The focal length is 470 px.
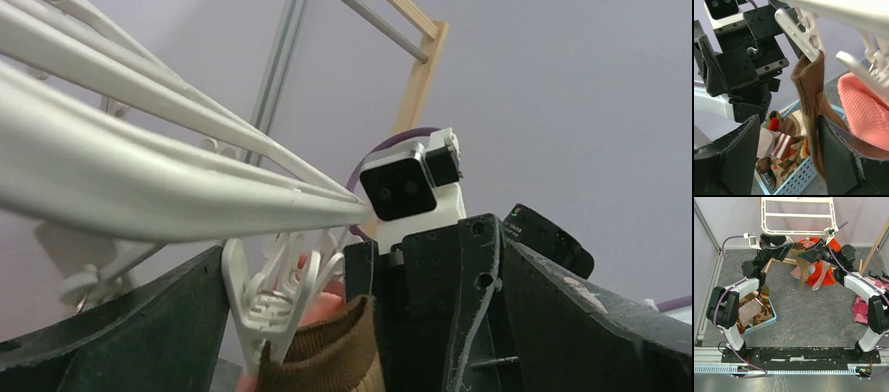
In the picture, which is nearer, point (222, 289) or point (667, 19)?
point (222, 289)

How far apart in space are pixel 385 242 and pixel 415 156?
0.184 feet

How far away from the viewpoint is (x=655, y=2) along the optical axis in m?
0.675

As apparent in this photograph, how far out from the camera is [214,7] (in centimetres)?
65.9

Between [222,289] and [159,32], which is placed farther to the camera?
[159,32]

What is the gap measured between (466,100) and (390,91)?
0.424ft

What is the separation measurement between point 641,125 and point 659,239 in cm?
17.7

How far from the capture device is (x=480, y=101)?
2.471 feet

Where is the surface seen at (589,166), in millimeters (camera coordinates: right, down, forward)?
(381, -46, 709)

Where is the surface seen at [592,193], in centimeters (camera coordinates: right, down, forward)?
(38.6, -0.3, 70.9)

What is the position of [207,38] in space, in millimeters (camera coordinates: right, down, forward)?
(-193, -220, 668)

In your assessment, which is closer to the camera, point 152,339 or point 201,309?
point 152,339

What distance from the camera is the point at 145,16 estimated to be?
55.3 cm

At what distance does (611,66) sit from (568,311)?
734 millimetres

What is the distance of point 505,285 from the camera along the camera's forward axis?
0.473 feet

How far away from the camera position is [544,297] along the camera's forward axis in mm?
110

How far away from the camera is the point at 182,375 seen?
11.1 cm

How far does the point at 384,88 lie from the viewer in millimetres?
794

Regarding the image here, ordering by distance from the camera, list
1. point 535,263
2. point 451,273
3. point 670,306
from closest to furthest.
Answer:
1. point 535,263
2. point 451,273
3. point 670,306

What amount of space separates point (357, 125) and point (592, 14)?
410 millimetres

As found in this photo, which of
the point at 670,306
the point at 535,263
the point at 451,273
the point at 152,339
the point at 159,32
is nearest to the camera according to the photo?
the point at 152,339

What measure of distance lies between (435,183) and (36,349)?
235 mm

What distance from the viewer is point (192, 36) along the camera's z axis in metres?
0.638
